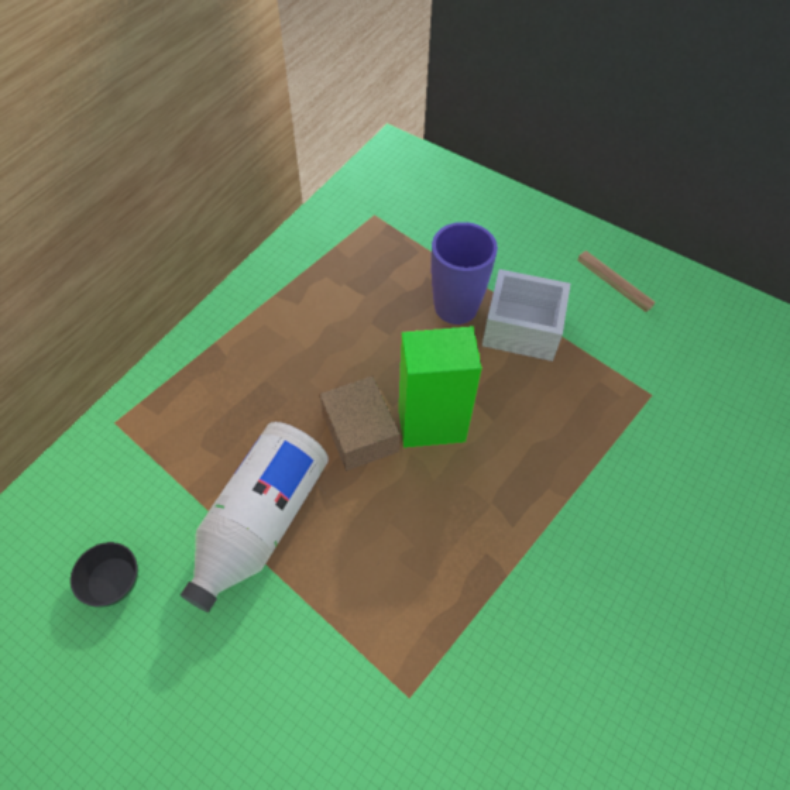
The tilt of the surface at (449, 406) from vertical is 0 deg.
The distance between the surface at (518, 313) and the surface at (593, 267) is 123 millimeters.
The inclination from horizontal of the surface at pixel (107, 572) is 0 deg.
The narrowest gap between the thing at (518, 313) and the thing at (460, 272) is 8 millimeters.
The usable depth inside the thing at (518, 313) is 43 millimeters.
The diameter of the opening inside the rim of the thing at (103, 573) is 56 millimeters.
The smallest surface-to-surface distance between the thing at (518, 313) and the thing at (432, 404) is 85 millimeters.
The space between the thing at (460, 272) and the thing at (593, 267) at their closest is 144 millimeters.
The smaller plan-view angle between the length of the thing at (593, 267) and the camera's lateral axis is 49 deg.
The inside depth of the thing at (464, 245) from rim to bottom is 96 millimeters.
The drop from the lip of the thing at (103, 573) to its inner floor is 22 millimeters.
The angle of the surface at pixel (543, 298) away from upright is 0 deg.
